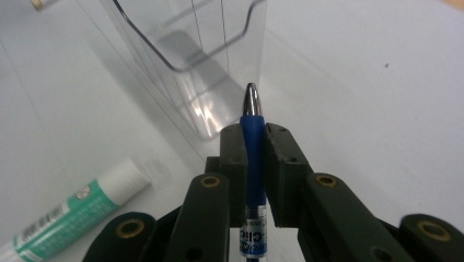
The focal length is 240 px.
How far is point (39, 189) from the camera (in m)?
0.183
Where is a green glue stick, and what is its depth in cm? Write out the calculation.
Position in the image: (76, 215)
Edges: (63, 202), (85, 233)
Span in the image = √((85 - 63)² + (233 - 202)²) = 38 px
Physical span ≈ 2.4 cm
Distance from the camera = focal length · physical span / span in the image = 240 · 2.4 / 38 = 15.2 cm
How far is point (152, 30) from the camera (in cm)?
25.7
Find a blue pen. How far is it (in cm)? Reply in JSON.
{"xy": [253, 234], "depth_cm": 8.8}
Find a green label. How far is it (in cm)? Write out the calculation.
Position in the image: (64, 225)
Edges: (54, 210), (75, 239)
Span in the image = √((75 - 54)² + (239 - 210)²) = 36 px
Physical span ≈ 2.3 cm
Distance from the camera = focal length · physical span / span in the image = 240 · 2.3 / 36 = 15.3 cm
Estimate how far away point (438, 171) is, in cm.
17.4
